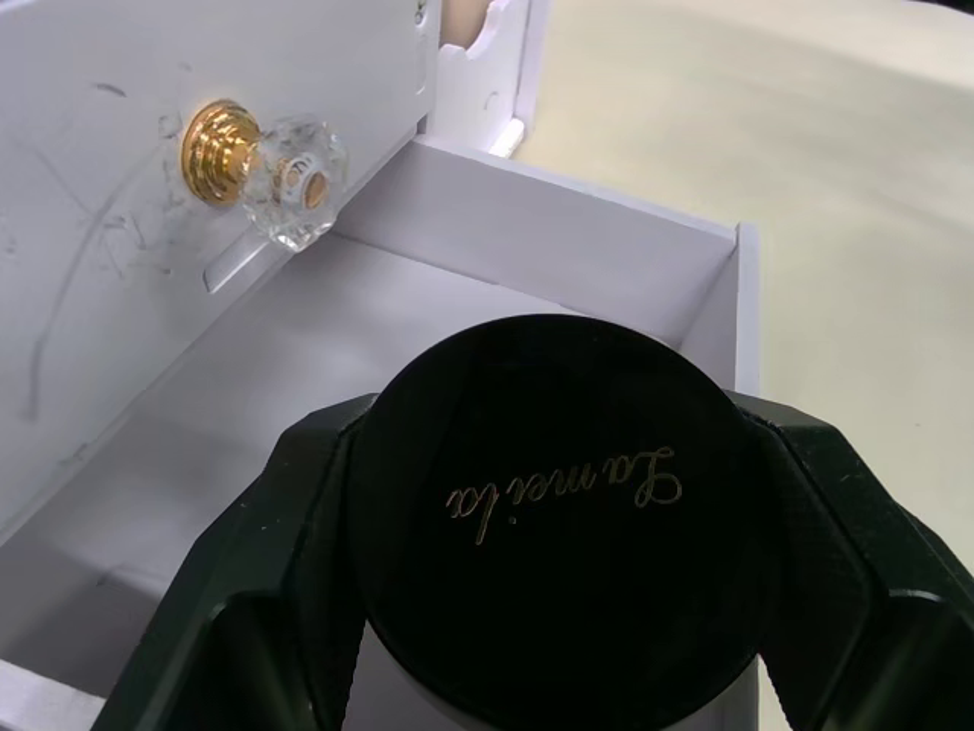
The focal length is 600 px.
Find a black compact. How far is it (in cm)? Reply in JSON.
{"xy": [572, 532], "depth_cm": 6.8}
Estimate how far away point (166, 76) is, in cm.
8.0
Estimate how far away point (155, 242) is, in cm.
8.5
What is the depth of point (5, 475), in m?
0.073
